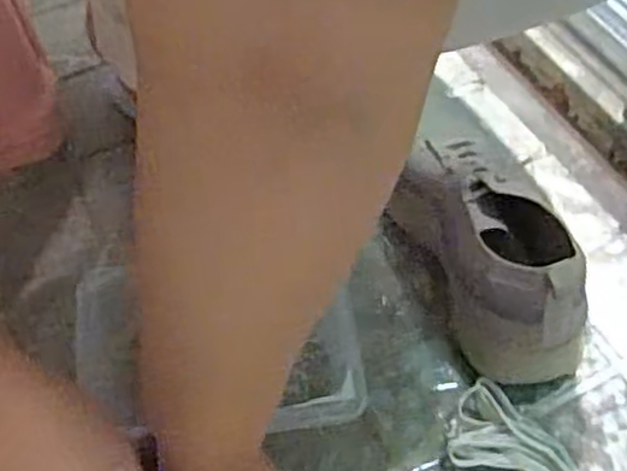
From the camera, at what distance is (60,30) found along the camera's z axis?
32.58 inches

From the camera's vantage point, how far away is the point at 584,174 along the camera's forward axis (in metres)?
0.694

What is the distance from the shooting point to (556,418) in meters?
0.551

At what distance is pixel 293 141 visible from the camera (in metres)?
0.260

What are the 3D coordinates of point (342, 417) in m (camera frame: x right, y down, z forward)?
(0.019, 0.119, 0.512)

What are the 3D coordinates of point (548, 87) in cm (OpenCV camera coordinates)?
(20.6, -12.7, 73.4)

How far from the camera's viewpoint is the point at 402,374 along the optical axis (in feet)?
1.840

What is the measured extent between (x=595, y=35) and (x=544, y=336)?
1.046 feet

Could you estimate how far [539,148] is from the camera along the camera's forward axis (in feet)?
2.307

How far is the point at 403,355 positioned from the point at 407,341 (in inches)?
0.47

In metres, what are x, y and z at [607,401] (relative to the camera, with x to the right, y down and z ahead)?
(0.206, 0.117, 0.555)

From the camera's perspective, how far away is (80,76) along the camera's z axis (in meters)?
0.742

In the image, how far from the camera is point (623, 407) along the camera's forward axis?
0.552 metres

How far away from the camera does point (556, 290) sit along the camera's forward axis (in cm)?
48.4
